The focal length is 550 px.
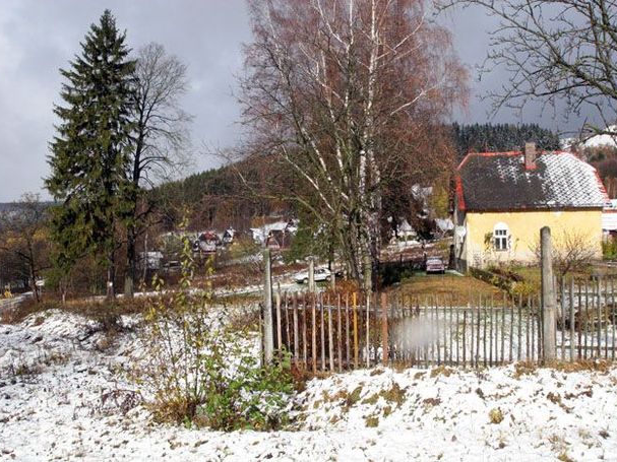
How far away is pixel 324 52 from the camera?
14580 mm

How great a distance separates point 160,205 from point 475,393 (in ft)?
75.3

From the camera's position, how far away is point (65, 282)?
29.9 meters

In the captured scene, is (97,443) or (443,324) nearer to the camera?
(97,443)

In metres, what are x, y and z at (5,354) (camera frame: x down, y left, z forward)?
(3.02, 7.38, 13.52)

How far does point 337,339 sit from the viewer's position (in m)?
9.44

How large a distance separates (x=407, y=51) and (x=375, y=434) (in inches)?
459

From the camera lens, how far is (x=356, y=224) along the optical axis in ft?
47.2

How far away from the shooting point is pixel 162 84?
28199 millimetres

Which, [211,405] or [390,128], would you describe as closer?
[211,405]

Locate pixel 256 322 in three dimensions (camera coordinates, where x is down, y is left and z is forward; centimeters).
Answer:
(208, 118, 1249)

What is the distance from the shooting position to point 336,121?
44.8 feet

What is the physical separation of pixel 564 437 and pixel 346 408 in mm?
3016

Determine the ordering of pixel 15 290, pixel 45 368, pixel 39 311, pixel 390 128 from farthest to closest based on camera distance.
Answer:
1. pixel 15 290
2. pixel 39 311
3. pixel 390 128
4. pixel 45 368

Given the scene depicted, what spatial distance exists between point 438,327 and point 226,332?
11.4ft

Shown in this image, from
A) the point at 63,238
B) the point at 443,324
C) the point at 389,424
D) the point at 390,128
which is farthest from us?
the point at 63,238

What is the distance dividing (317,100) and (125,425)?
29.5 ft

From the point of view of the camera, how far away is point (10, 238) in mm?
34843

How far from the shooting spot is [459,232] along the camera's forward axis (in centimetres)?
3255

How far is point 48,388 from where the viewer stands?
1067 cm

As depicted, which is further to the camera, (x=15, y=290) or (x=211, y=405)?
(x=15, y=290)

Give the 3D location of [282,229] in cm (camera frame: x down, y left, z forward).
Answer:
(-7, 180, 3757)

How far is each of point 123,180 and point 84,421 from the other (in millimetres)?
19794
